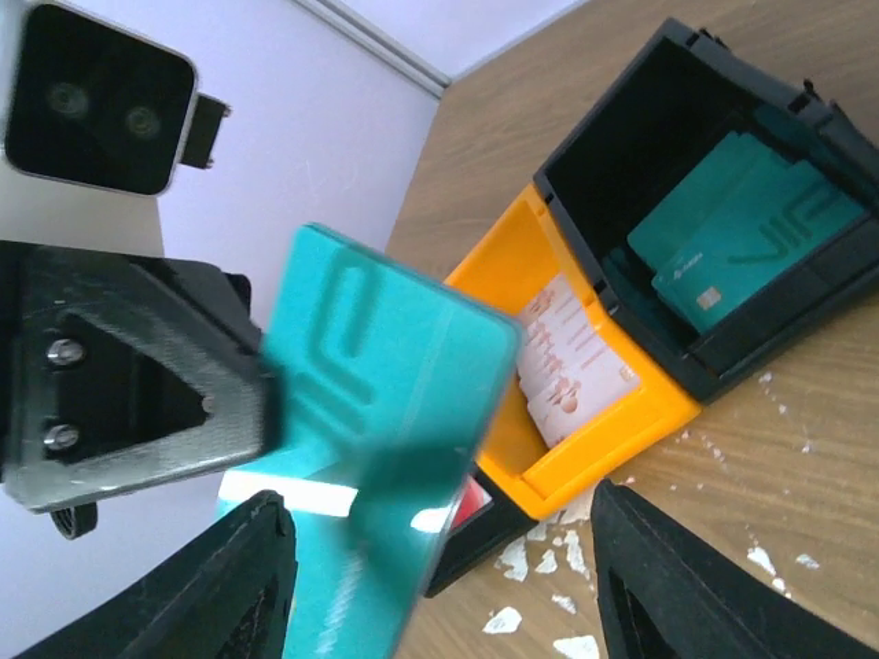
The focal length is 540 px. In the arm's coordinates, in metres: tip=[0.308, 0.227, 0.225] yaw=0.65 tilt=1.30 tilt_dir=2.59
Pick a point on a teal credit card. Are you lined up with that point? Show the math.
Teal credit card: at (394, 367)
Going straight down, the gripper lands at: (444, 516)
Offset right in the picture ≈ 0.011 m (as if seen from straight overhead; perspective puts the point's pixel left of the landing spot)
Offset up in the picture ≈ 0.018 m
Picture right, in the arm's axes = (cos(yaw), sin(yaw)) = (cos(0.65), sin(0.65)) = (0.796, 0.605)
Picture up, in the arm's axes = (-sin(yaw), cos(yaw)) = (-0.605, 0.796)
Move = offset right * picture right + offset up * picture up = 0.011 * (0.796, 0.605) + 0.018 * (-0.605, 0.796) = (-0.002, 0.021) m
Target = tip + move = (0.308, 0.227) + (-0.002, 0.021) = (0.306, 0.248) m
Distance to move = sqrt((-0.002)^2 + 0.021^2) = 0.021 m
Lined up (within 0.02 m)? 0.021 >= 0.02, so no
